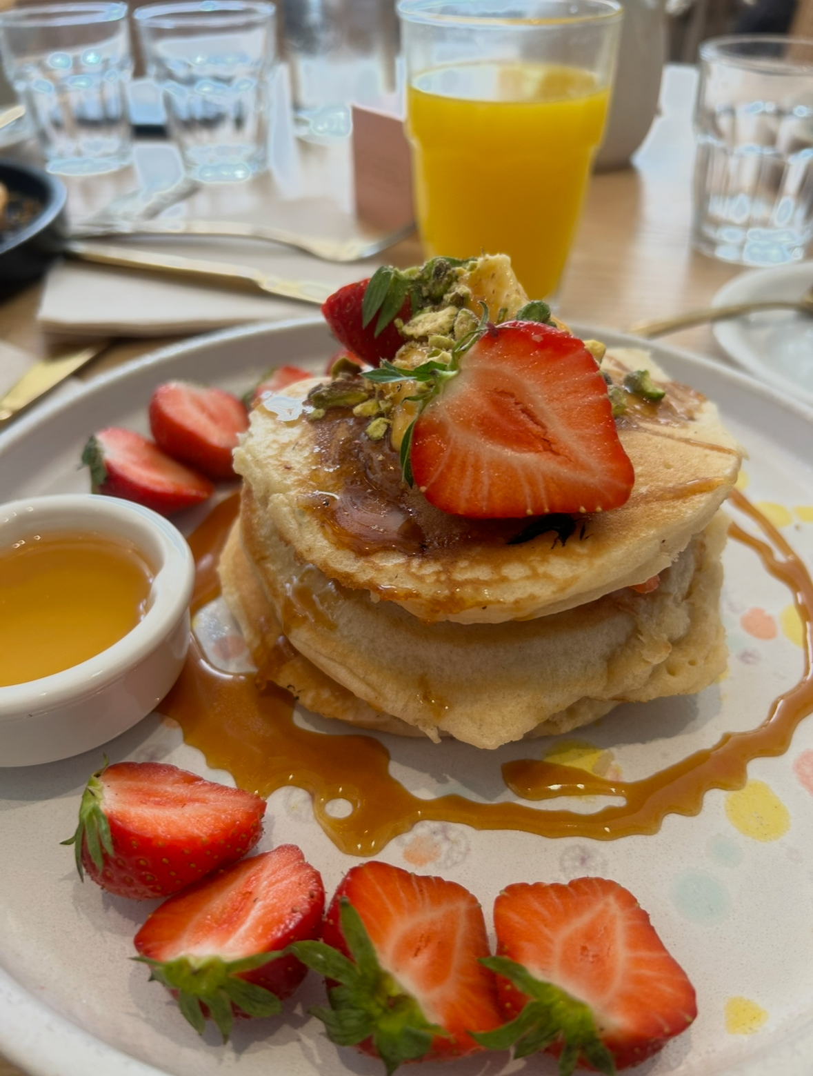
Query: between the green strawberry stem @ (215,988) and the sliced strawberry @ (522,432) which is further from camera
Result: sliced strawberry
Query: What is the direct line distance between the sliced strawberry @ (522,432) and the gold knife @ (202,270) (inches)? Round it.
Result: 10
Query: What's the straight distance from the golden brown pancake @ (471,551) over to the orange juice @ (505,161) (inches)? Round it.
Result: 8
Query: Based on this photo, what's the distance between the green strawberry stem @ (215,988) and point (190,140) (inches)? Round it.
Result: 19
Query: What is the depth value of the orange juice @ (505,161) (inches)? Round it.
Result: 15
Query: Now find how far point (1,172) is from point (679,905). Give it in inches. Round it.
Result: 17
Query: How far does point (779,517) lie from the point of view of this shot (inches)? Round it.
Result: 12
